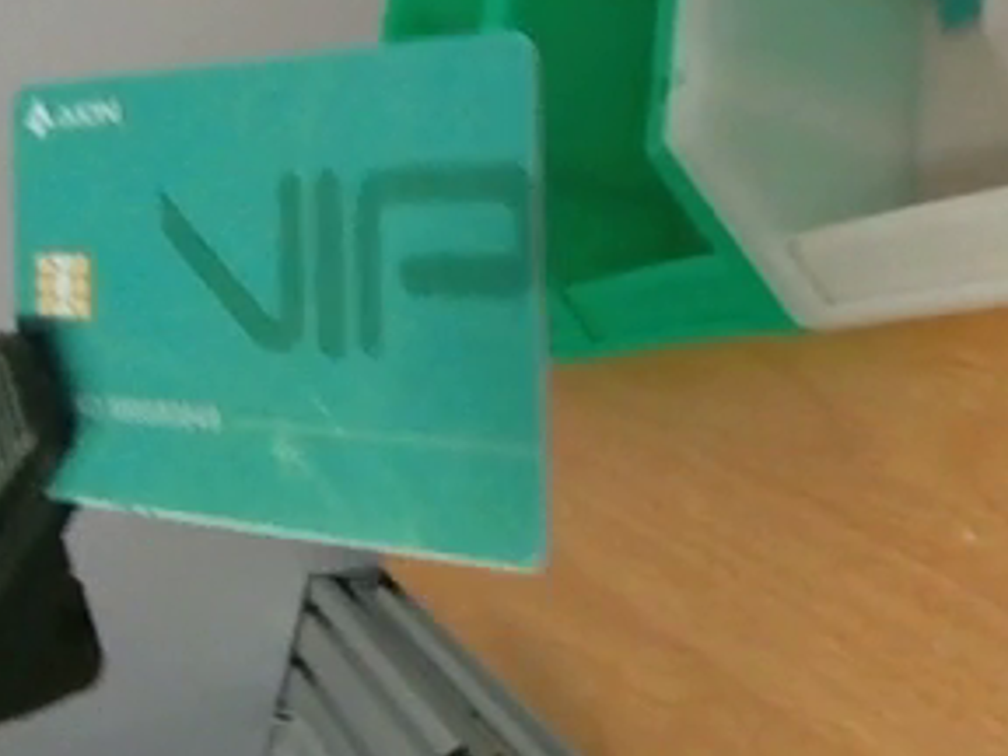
> If both were equally far from the lens, would the teal credit card @ (278, 253) block more of the view behind it than the white bin @ (901, 166)?
No
> Is it a mistake to try to cover the white bin @ (901, 166) with a cloth cut exactly to the outline of the teal credit card @ (278, 253)?
Yes
> Does the teal credit card @ (278, 253) come after or before the image centre in a left-to-right scan?
Before
> Drag the teal credit card @ (278, 253) horizontally toward the nearest side edge of the frame. Which of its sides is at the back, left or right?
Right
